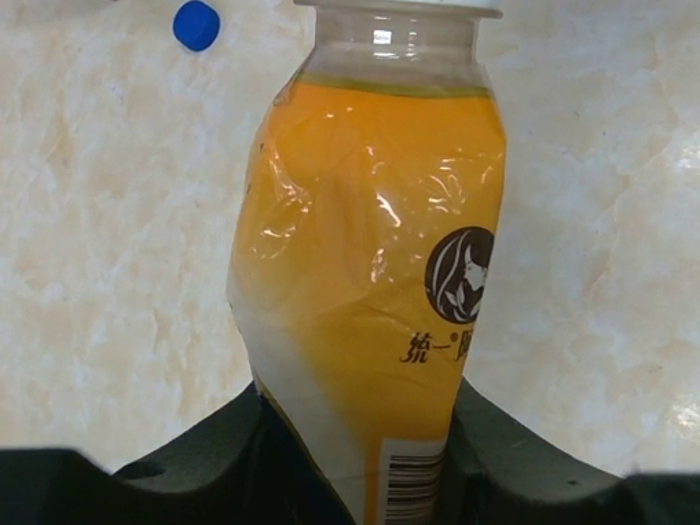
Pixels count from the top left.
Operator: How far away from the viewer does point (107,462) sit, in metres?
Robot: 0.379
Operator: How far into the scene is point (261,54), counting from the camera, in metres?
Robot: 0.372
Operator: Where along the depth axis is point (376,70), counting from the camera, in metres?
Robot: 0.083
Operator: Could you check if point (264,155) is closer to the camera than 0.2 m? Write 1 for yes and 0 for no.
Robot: 1
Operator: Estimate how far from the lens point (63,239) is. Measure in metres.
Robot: 0.429
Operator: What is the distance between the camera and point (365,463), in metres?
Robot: 0.086
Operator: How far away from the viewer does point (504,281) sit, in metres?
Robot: 0.285
